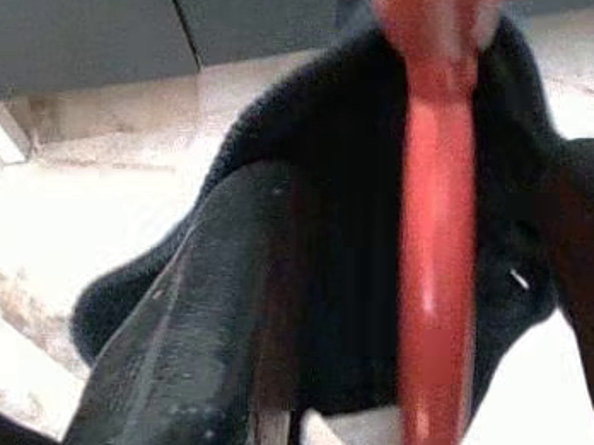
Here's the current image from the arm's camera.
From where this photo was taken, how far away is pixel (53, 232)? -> Close to 104.5 cm.
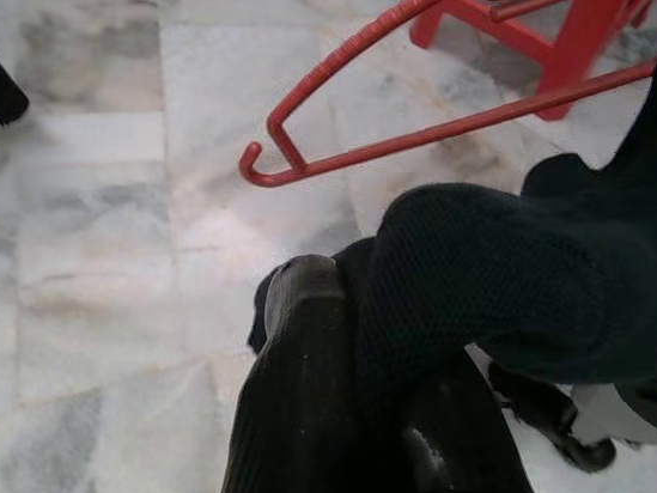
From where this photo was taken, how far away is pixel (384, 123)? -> Close to 87.6 cm.
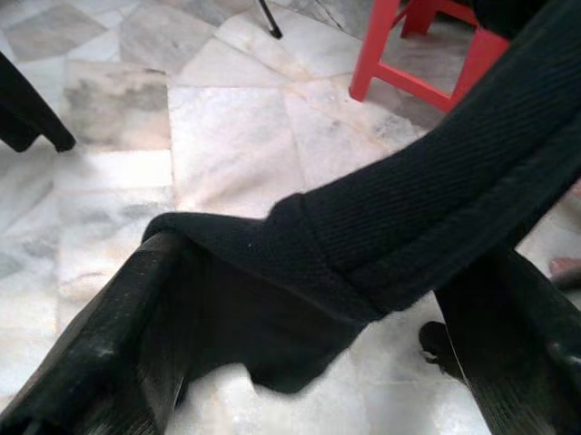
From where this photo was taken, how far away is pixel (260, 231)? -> Close to 7.4 cm.
